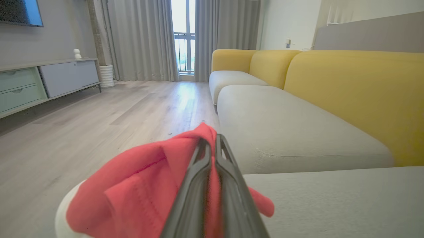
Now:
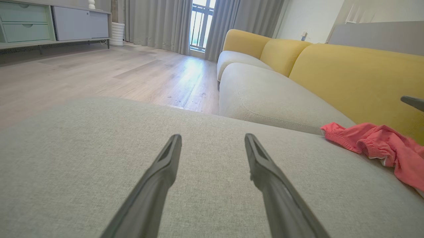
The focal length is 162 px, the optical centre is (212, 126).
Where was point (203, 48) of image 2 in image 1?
[192, 71]
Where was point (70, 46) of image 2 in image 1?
[63, 98]
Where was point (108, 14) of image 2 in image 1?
[95, 60]
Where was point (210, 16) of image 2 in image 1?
[192, 40]
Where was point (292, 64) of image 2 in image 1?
[284, 74]
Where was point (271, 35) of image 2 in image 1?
[254, 46]
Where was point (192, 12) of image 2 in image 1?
[175, 40]
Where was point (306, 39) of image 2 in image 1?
[291, 46]
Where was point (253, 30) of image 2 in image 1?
[236, 45]
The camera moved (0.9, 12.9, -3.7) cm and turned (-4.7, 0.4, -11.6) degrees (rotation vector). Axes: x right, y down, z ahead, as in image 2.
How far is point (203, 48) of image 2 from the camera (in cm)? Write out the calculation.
In image 1: (192, 71)
Lens distortion: small
Corrected for the turn = (192, 71) rotated by (4.7, -0.4, 11.6) degrees = (203, 53)
Parallax in y = 53 − 48 = 5 px, too small to triangulate
Estimated depth ≈ 345.8 cm
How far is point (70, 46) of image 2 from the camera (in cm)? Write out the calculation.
In image 1: (63, 98)
Lens distortion: too large to triangulate
Estimated depth ≈ 208.2 cm
